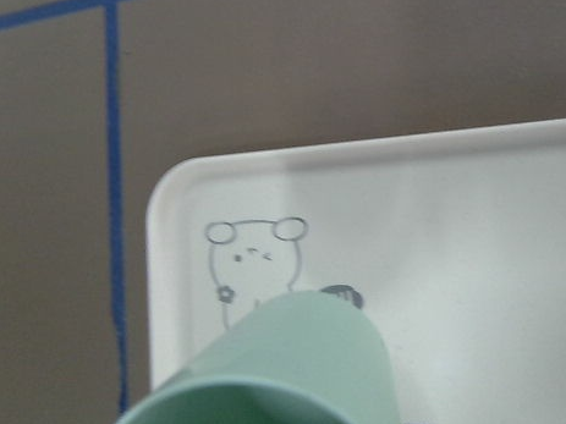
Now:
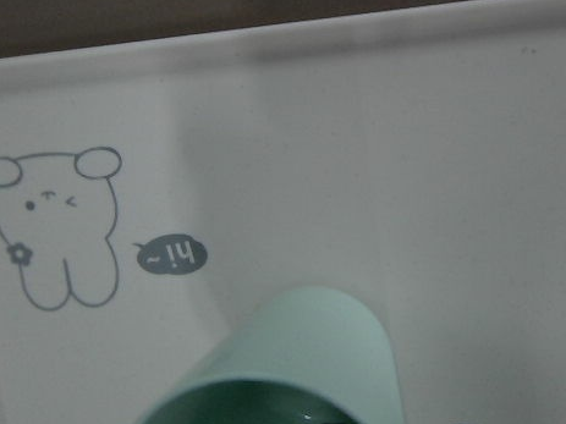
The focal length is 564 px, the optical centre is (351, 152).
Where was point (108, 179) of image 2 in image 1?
[295, 240]
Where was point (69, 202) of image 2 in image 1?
[266, 257]
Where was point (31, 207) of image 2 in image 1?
[238, 259]
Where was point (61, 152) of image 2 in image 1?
[265, 220]
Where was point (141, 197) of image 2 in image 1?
[318, 256]
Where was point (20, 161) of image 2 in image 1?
[235, 226]
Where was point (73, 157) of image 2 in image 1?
[273, 223]
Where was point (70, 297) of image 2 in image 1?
hidden
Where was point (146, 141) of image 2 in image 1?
[325, 214]
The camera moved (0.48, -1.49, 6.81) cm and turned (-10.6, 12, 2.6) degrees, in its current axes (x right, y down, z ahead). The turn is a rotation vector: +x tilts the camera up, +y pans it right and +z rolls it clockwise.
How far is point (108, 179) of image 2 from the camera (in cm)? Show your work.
In image 1: (295, 240)
Lens distortion: small
With the camera's turn undone = (295, 240) rotated by (10.6, -12, -2.6) degrees = (174, 141)
Shift in x = 174 - 108 = 66 px
Pixels from centre = 174 - 351 = -177 px
Depth = (focal length * move right - pixels from centre * move ahead) / shift = (564 * 0.48 - (-177) * 6.81) / 66 = (270.72 - (-1205.37)) / 66 = 1476.09 / 66 = 22.4 cm
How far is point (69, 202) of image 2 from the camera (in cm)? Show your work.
In image 1: (266, 257)
Lens distortion: small
With the camera's turn undone = (266, 257) rotated by (10.6, -12, -2.6) degrees = (145, 161)
Shift in x = 145 - 69 = 76 px
Pixels from centre = 145 - 351 = -206 px
Depth = (focal length * move right - pixels from centre * move ahead) / shift = (564 * 0.48 - (-206) * 6.81) / 76 = (270.72 - (-1402.86)) / 76 = 1673.58 / 76 = 22.0 cm
